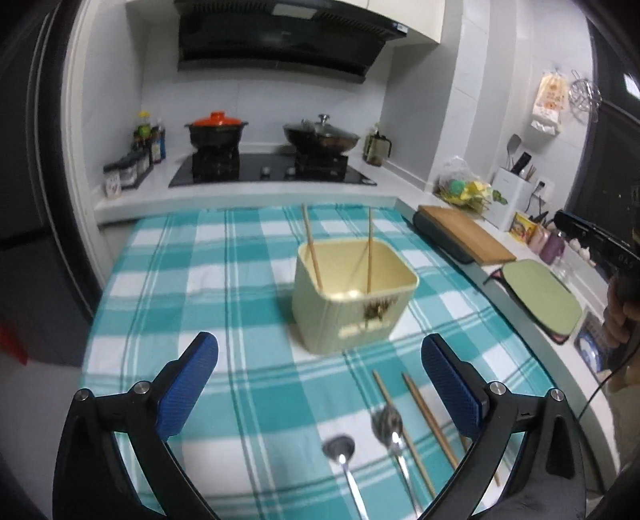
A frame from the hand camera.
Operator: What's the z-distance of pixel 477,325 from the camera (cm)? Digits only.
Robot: 45.4
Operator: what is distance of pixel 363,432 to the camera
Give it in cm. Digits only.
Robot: 26.7
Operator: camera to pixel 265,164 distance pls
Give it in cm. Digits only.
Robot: 92.0
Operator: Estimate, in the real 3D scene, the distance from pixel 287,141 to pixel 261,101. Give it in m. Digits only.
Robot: 0.256
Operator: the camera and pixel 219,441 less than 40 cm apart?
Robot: yes
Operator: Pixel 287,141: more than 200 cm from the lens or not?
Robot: no
